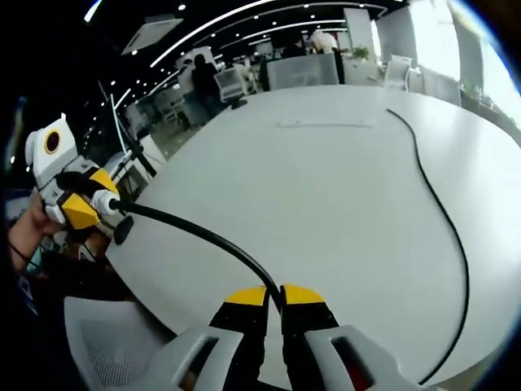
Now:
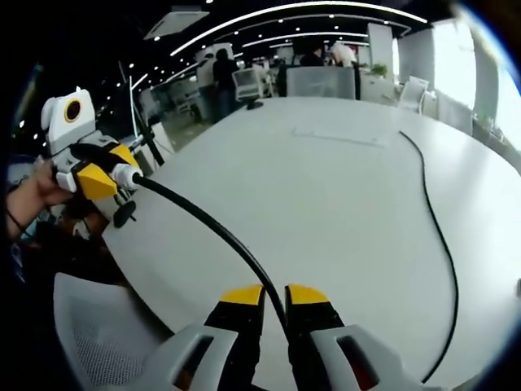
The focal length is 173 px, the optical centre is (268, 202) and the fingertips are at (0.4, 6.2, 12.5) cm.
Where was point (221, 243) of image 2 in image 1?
[219, 251]
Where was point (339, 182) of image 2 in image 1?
[329, 169]
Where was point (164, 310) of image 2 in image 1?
[171, 319]
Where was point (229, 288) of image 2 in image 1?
[234, 290]
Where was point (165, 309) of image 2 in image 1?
[172, 318]
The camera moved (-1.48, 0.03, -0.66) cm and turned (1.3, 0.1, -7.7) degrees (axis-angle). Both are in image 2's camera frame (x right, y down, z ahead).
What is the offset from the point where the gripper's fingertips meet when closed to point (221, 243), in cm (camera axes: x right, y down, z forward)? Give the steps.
Match in image 1: (219, 251)
Lens distortion: small
Corrected for the turn = (219, 251) rotated by (-1.3, -0.1, 7.7) degrees = (212, 248)
Parallax in x = 212 − 221 = -9 px, too small to triangulate
Depth by eye ≈ 27.5 cm
Right of the camera ≈ -7.7 cm
Down from the camera ≈ 6.9 cm
Offset = (right, down, depth) − fingertips = (-7.7, 6.9, 27.5) − (0.4, 6.2, 12.5) = (-8.1, 0.7, 15.0) cm
Is that point where the fingertips would close? no
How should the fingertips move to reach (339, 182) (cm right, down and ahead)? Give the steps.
Match in image 1: (329, 169)
Lens distortion: small
Corrected for the turn = (329, 169) rotated by (-1.3, -0.1, 7.7) degrees = (332, 181)
Parallax in x = 332 − 339 = -7 px, too small to triangulate
Depth by eye ≈ 32.7 cm
Right of the camera ≈ 14.3 cm
Down from the camera ≈ -4.0 cm
Offset = (right, down, depth) − fingertips = (14.3, -4.0, 32.7) − (0.4, 6.2, 12.5) = (13.9, -10.2, 20.2) cm
Is that point where the fingertips would close? no
